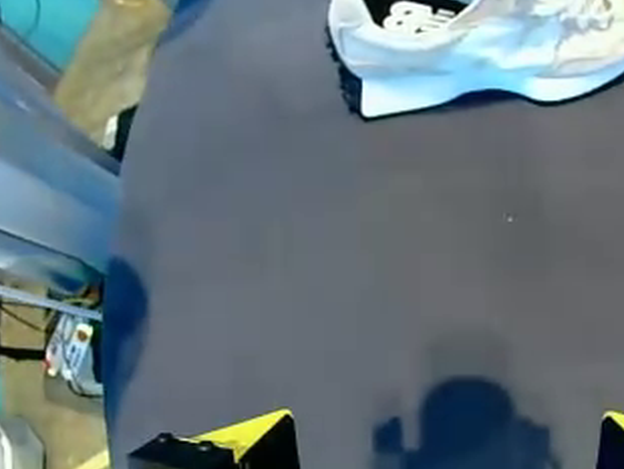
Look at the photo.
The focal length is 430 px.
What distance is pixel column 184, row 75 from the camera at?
Roughly 467 mm.

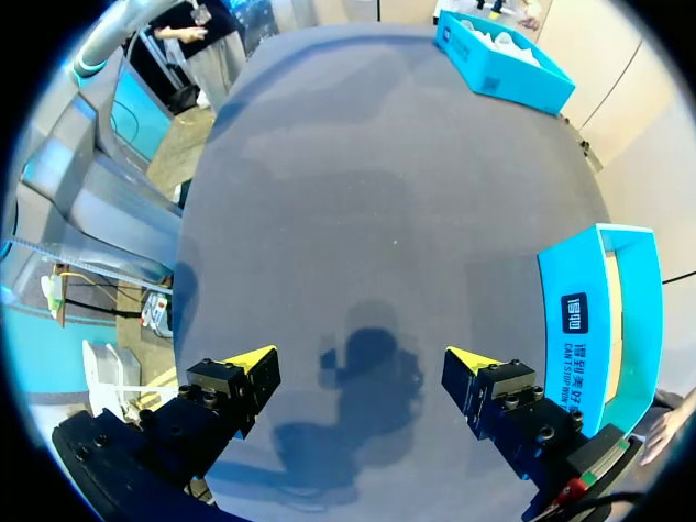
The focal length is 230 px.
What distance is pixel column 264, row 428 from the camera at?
Roughly 272 mm.

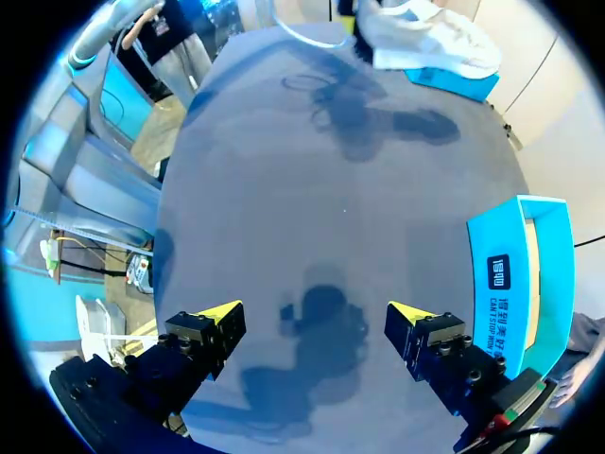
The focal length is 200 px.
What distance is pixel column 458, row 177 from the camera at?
Roughly 324 mm.

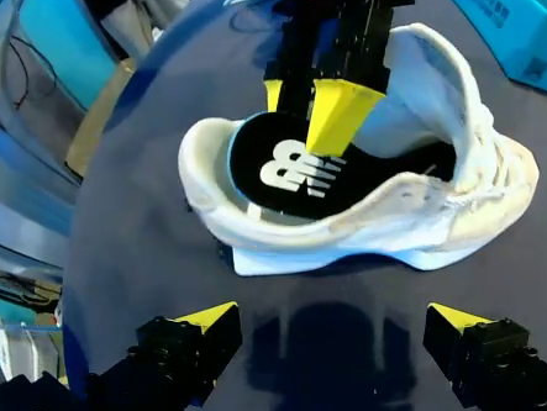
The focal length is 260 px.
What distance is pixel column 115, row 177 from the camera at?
Roughly 302 mm.

